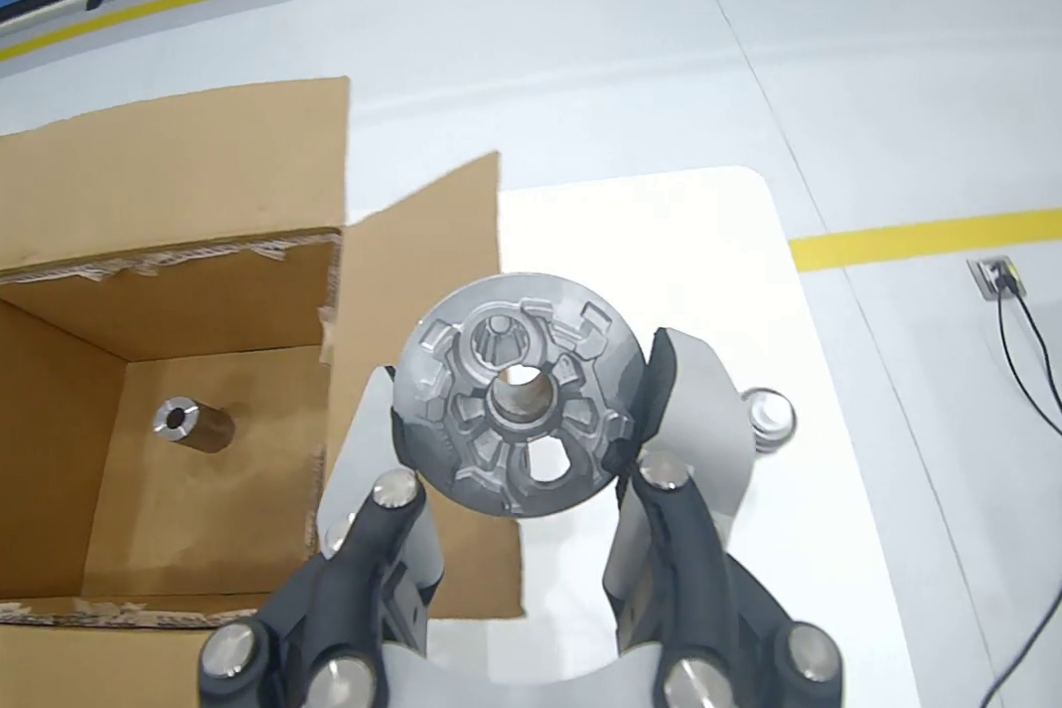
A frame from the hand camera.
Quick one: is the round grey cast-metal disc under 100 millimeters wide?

yep

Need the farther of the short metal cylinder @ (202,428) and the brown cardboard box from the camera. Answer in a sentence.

Of the short metal cylinder @ (202,428) and the brown cardboard box, the more remote from the camera is the short metal cylinder.

